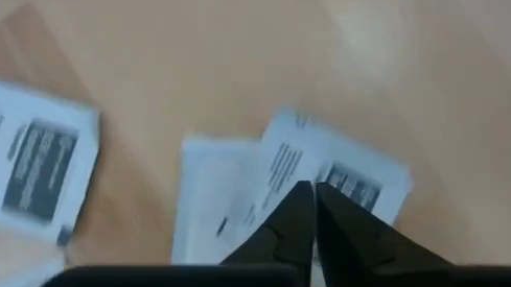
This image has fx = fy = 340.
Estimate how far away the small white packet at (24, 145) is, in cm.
11.6
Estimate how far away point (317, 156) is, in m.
0.110
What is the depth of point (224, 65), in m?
0.113
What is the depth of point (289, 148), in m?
0.110
